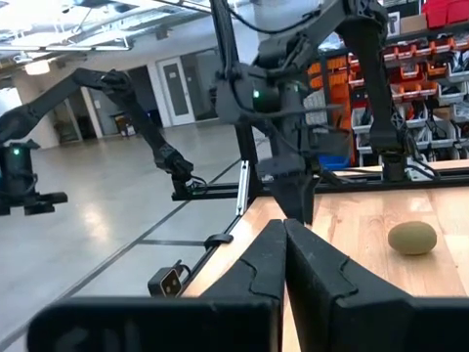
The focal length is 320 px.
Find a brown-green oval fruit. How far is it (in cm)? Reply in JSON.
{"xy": [412, 240], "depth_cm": 49.4}
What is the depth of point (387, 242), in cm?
55.8
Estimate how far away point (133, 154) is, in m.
5.355
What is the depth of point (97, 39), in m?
5.155
